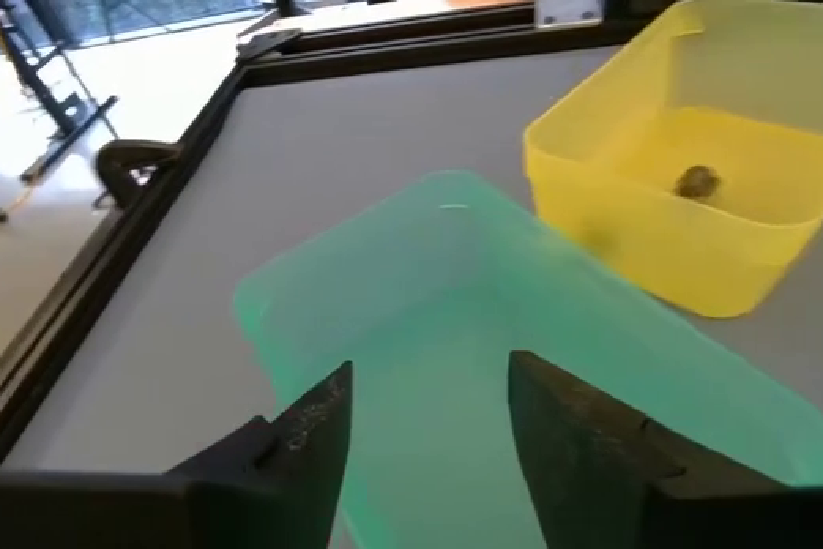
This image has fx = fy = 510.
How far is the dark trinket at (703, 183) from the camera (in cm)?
26.7
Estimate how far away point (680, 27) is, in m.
0.315
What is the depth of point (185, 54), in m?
2.967
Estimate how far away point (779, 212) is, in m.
0.266
